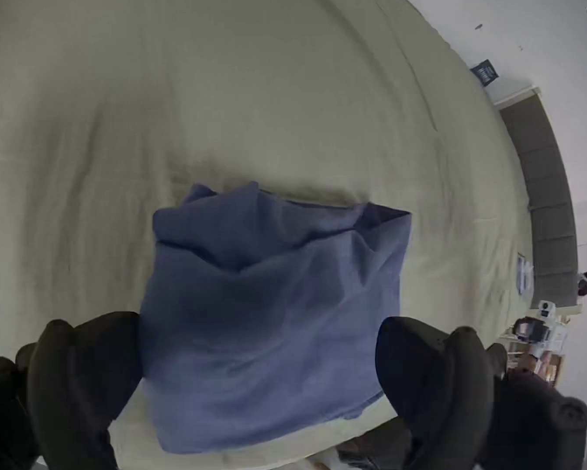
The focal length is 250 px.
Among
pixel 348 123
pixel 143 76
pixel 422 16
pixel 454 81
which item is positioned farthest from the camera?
pixel 422 16

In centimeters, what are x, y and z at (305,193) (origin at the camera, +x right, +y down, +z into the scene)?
(1.1, -3.4, 20.3)

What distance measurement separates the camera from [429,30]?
58.0cm

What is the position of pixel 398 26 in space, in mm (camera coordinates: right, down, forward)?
(259, -458, 400)

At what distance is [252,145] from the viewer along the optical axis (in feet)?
0.592

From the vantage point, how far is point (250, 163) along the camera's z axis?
179mm

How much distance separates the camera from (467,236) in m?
0.387

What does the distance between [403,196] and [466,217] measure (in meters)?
0.222

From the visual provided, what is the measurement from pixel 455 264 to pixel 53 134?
501mm

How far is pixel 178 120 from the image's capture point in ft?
0.494

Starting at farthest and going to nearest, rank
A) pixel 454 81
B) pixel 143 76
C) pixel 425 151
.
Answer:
pixel 454 81 → pixel 425 151 → pixel 143 76

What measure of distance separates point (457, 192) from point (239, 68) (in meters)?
0.394

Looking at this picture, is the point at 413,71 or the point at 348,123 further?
the point at 413,71

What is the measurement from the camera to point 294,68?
0.681 feet

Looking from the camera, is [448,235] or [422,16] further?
[422,16]

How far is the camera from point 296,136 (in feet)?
0.663

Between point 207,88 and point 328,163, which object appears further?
point 328,163

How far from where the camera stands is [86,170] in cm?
11.8

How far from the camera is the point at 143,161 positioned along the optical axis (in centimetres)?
13.8

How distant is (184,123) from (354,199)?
0.164 metres

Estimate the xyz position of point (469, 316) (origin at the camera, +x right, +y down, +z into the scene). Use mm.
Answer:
(341, 164, 392)

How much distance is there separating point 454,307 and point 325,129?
0.348 m

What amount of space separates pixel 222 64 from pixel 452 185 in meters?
0.391
